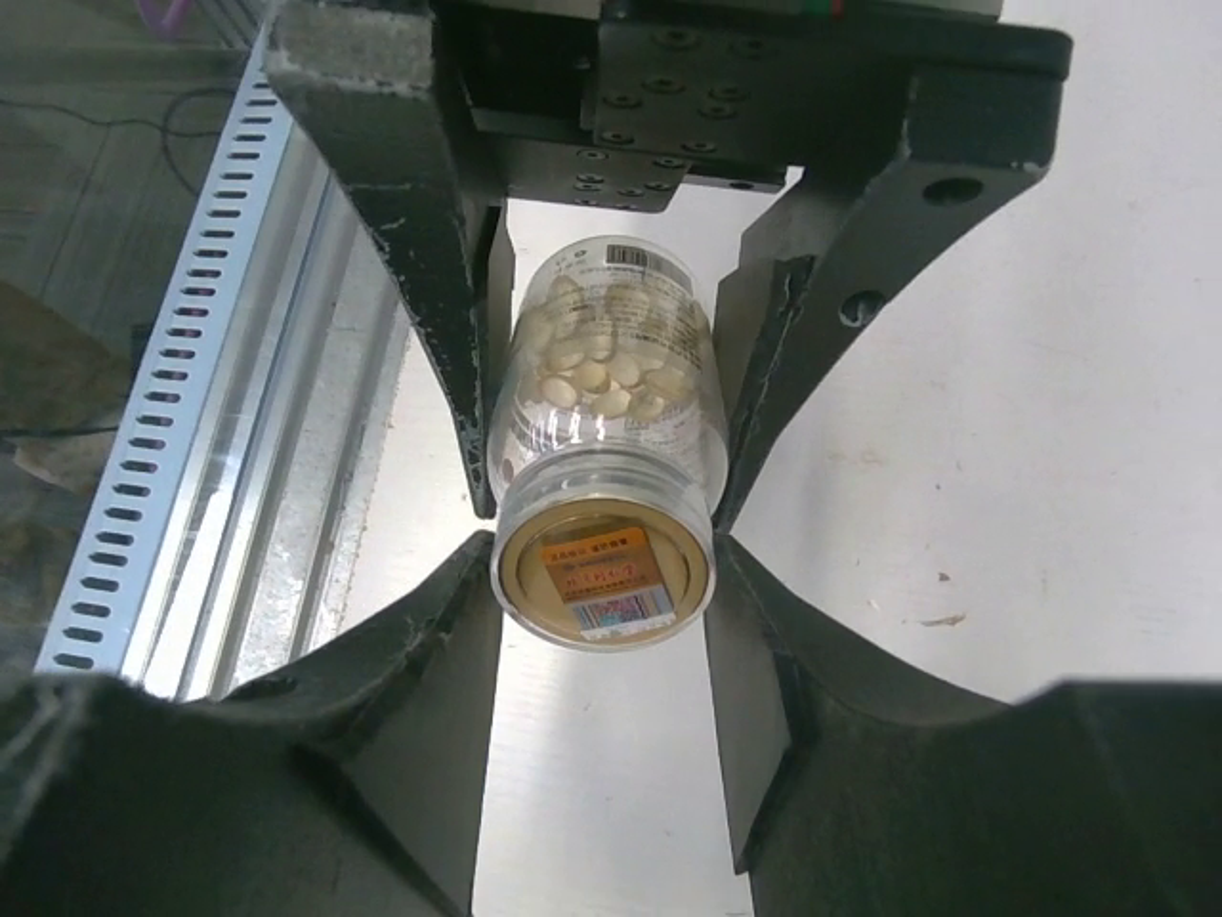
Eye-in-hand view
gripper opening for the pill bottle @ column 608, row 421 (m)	0.05
